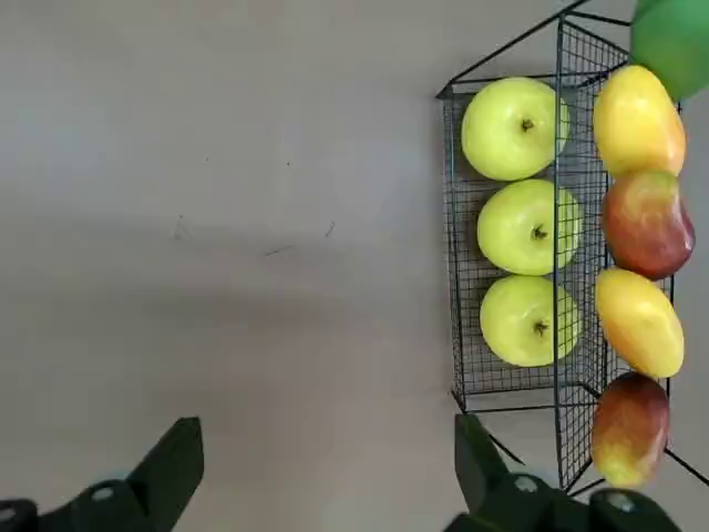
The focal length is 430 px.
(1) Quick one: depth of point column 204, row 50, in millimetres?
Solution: 523 millimetres or so.
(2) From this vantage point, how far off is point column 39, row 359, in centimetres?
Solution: 57 centimetres, roughly.
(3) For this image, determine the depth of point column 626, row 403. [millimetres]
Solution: 382 millimetres from the camera.
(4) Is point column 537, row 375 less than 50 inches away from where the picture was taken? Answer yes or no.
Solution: yes
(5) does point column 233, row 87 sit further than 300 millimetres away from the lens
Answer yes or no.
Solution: yes
